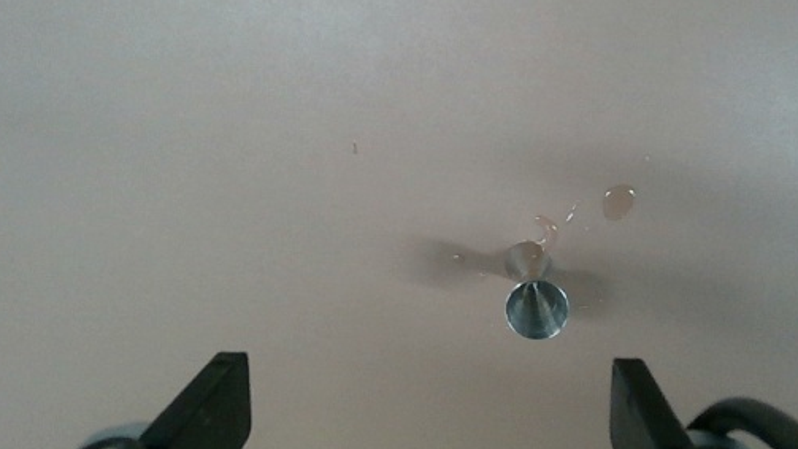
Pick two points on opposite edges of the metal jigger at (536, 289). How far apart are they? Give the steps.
Physical size ≈ 3.8 cm
Opposite edges: (512, 290), (561, 289)
Apparent size = √((561 − 512)² + (290 − 289)²) = 49 px
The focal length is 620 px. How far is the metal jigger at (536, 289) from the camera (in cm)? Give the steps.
Depth = focal length × physical size / apparent size = 620 × 3.8 / 49 = 48.1 cm
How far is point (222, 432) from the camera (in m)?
0.137
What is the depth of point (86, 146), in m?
0.576
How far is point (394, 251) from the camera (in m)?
0.579
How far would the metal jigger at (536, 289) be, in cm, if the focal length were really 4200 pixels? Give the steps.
Depth = focal length × physical size / apparent size = 4200 × 3.8 / 49 = 325.7 cm
